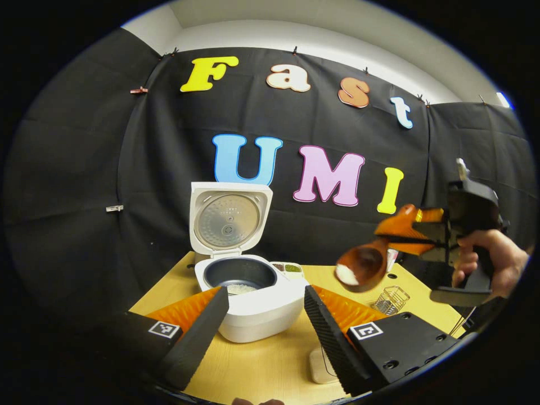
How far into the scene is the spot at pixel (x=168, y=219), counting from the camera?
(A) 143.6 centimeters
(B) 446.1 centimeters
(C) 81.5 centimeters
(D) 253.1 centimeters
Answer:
C
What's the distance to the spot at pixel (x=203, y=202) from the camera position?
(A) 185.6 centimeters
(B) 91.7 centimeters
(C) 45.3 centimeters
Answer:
C
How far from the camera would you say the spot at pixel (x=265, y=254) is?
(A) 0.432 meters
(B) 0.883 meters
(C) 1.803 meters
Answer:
B
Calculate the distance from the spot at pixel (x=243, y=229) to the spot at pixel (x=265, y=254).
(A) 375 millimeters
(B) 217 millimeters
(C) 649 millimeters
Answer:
A
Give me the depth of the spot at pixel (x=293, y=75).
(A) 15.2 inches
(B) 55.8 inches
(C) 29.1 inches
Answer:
C
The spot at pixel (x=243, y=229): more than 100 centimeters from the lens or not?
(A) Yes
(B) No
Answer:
B
